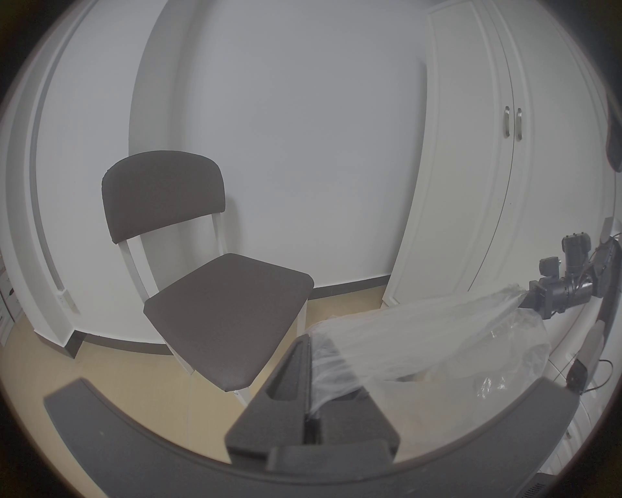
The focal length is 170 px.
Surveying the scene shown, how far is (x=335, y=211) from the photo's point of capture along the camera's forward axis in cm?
85.2

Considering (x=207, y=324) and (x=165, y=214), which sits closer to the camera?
(x=207, y=324)

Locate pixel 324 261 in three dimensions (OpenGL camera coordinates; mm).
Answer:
(77, -66, -965)

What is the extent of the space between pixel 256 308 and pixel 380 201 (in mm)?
864

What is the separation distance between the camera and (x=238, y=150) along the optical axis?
0.591 meters

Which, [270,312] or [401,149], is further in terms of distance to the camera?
[401,149]

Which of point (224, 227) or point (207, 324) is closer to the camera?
point (207, 324)

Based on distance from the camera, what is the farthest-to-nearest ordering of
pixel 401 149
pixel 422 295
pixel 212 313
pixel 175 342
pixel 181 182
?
pixel 401 149 → pixel 422 295 → pixel 181 182 → pixel 212 313 → pixel 175 342

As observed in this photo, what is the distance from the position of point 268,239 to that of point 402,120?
98.8 cm

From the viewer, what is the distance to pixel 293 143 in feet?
2.115

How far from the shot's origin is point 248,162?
24.64 inches

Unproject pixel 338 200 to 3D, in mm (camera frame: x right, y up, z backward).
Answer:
(142, 248, -831)

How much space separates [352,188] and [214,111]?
2.373 feet

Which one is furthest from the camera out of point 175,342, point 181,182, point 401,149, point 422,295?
point 401,149

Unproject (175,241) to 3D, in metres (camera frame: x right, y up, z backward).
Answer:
(-0.582, 0.037, -0.603)

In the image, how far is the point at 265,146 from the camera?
0.617 m

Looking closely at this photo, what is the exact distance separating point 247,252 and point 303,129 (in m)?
0.624

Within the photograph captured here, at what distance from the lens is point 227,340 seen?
28.7cm

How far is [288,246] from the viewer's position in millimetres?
853

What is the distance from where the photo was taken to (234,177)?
0.633m

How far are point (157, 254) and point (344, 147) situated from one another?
0.893 m

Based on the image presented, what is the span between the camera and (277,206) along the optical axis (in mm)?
747

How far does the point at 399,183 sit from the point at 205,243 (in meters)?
1.106
